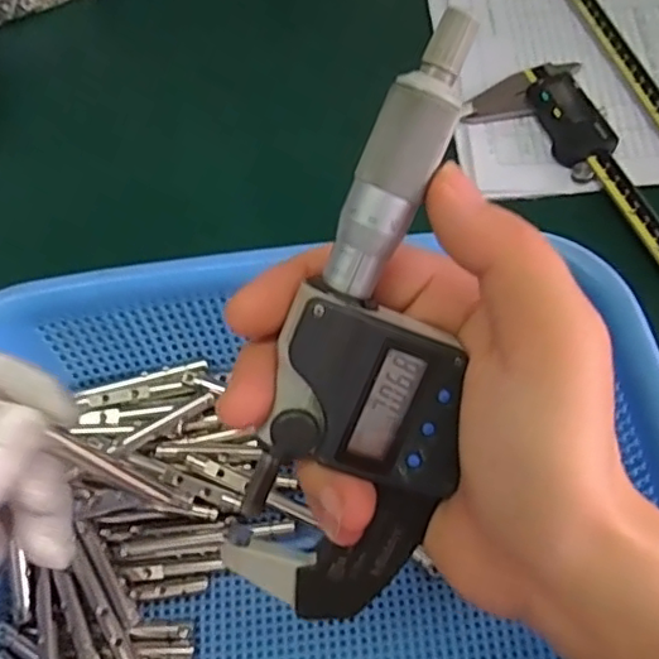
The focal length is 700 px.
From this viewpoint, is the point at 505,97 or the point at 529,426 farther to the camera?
the point at 505,97

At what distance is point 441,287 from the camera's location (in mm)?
189

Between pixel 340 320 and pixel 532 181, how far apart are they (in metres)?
0.26

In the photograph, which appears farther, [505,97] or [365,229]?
[505,97]

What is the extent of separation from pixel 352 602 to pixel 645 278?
26.0cm

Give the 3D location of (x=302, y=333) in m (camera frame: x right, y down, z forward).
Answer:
(-0.006, 0.001, 0.171)

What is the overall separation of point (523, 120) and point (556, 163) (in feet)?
0.12

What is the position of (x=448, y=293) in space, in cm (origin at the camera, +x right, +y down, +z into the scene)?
(3.2, -1.0, 18.9)

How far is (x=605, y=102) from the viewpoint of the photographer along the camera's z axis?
0.41m

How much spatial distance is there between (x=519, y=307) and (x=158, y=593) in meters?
0.22

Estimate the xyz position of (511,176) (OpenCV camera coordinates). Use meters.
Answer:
(0.104, -0.087, 0.395)

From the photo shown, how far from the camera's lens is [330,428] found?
178 millimetres

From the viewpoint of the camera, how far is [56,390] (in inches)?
8.10

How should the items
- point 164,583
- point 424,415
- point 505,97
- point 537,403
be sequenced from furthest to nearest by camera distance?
point 505,97 → point 164,583 → point 424,415 → point 537,403

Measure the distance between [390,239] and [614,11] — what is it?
14.18 inches

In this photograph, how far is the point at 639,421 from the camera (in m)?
0.26

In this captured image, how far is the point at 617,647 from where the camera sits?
163 mm

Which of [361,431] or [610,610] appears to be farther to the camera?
[361,431]

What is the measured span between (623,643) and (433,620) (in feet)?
0.46

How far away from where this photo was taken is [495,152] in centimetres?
40.2

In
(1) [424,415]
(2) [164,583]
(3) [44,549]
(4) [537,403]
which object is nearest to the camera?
(4) [537,403]

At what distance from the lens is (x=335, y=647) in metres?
0.29

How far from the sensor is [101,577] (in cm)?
29.9
